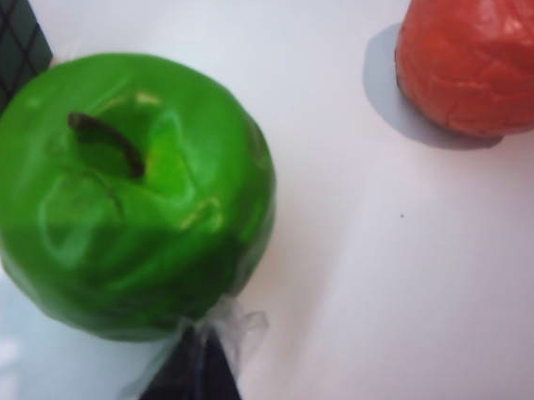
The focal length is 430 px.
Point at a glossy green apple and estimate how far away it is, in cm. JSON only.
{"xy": [129, 193], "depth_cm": 9.7}
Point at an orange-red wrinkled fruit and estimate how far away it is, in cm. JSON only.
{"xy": [471, 41], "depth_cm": 14.5}
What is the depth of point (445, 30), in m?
0.15
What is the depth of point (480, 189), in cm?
18.6
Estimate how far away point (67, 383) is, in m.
0.14
